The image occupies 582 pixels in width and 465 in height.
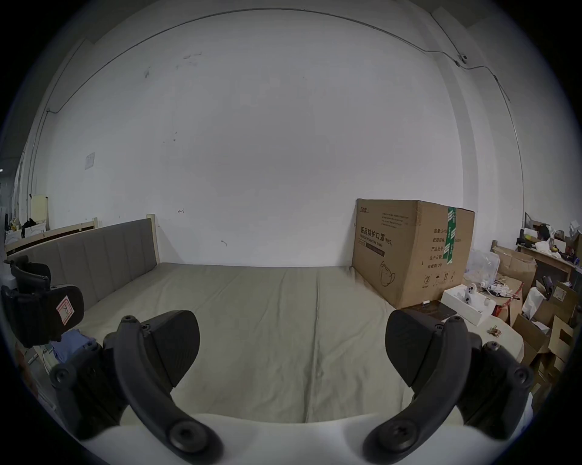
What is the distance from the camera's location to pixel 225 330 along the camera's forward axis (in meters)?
0.52

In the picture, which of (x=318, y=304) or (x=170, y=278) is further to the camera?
(x=170, y=278)

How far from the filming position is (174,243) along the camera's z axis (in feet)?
3.60

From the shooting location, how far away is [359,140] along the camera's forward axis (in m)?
1.07

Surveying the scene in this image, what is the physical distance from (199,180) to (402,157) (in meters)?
1.54

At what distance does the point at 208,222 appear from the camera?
1097mm

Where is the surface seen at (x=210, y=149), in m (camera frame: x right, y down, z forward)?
(-0.547, -0.571, 1.007)

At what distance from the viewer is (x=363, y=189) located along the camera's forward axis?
1.14 m

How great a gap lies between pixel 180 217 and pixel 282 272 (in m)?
0.82

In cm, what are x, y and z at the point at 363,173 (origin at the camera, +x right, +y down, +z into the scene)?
(52.2, -42.4, 112.0)

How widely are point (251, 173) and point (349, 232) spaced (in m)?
0.79

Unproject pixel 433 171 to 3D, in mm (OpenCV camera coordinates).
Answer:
(1295, -556, 1147)

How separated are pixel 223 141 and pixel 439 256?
4.683 ft

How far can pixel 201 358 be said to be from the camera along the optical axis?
37.5cm

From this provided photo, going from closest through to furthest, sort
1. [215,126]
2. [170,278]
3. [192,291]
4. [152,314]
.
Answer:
[152,314] < [192,291] < [170,278] < [215,126]

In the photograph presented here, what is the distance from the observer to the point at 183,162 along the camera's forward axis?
100.3 cm

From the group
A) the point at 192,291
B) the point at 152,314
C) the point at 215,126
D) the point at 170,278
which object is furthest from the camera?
the point at 215,126

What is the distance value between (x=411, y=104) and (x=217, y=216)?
1909 millimetres

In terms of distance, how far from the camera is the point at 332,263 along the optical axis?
122.5 cm

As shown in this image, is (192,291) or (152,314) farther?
(192,291)

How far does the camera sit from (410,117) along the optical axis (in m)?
1.03

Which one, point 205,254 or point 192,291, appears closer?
point 192,291

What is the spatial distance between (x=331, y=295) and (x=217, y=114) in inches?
53.76
